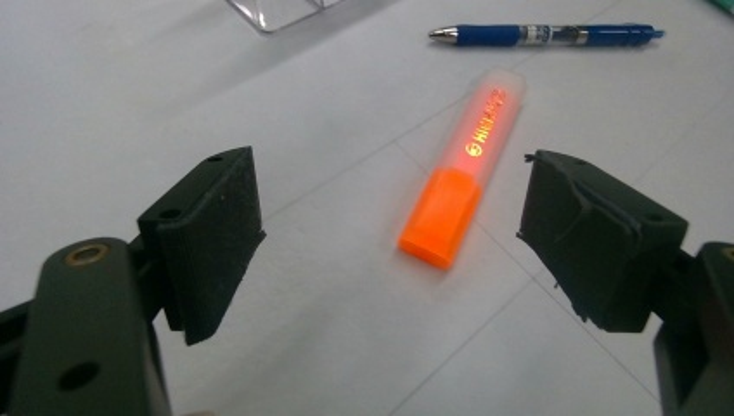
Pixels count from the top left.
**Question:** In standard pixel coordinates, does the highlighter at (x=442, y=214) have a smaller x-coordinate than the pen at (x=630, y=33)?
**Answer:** Yes

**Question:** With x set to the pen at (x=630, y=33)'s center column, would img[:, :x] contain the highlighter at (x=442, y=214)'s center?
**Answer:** Yes

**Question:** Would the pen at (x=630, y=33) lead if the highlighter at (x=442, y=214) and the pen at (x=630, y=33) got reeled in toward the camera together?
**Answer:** No

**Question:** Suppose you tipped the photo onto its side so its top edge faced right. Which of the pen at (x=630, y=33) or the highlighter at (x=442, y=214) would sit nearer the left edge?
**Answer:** The highlighter

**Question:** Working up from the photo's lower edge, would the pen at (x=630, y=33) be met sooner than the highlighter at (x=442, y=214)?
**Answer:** No

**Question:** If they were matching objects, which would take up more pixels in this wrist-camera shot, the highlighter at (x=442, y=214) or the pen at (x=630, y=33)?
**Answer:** The highlighter

